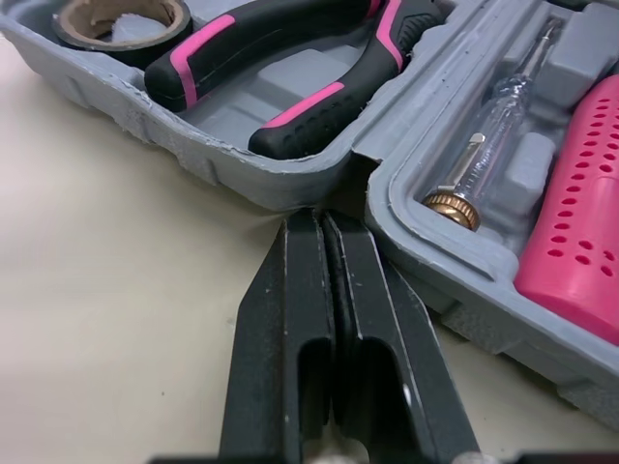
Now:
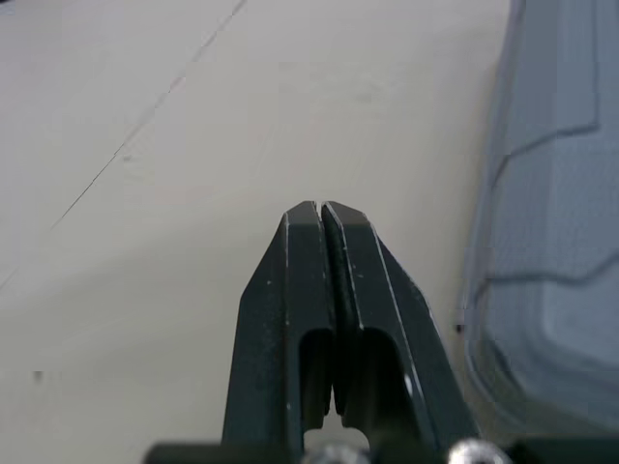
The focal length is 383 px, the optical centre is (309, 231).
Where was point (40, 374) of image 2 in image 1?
out of view
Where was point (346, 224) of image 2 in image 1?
on the gripper
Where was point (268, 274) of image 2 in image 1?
on the gripper
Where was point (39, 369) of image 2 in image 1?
out of view
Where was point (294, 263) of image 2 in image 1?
on the gripper
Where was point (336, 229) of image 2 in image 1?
on the gripper
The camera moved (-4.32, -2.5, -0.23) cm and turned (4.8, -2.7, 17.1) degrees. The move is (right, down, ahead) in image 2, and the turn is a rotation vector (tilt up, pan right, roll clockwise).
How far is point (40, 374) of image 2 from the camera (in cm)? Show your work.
Same point in image 1: out of view, so can't triangulate
Depth ≈ 12.5 cm
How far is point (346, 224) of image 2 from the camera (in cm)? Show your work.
Same point in image 1: it moves with the camera, so can't triangulate
Depth ≈ 7.4 cm
